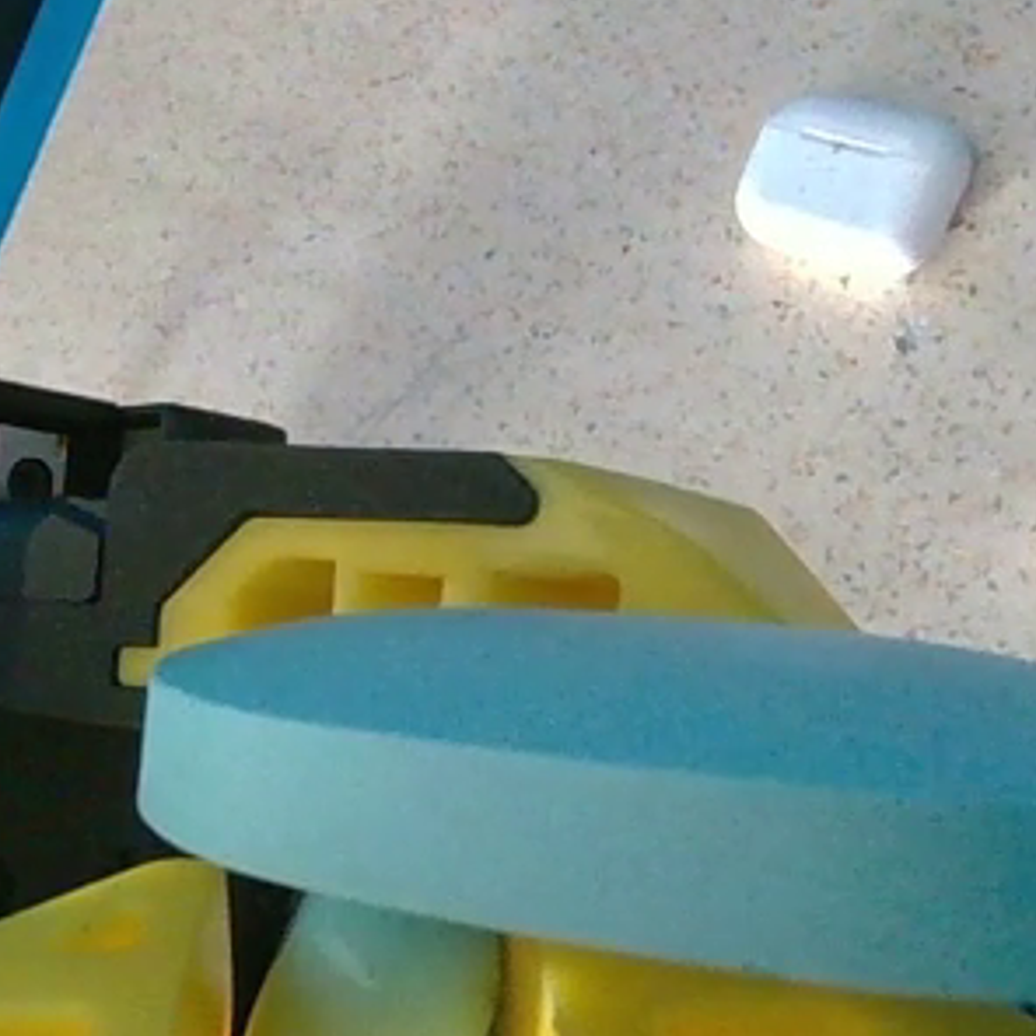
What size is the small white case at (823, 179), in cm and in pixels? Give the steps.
True span ≈ 5.6 cm
Opposite edges: (749, 161), (953, 212)
Span in pixels = sqrt((953 - 749)^2 + (212 - 161)^2) = 210 px
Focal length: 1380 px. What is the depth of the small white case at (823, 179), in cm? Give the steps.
Distance from the camera = focal length * true span / span in pixels = 1380 * 5.6 / 210 = 36.8 cm
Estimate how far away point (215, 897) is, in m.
0.08
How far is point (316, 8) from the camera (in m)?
0.56
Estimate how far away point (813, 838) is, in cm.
5.3
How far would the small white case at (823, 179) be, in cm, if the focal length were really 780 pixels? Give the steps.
Distance from the camera = focal length * true span / span in pixels = 780 * 5.6 / 210 = 20.8 cm
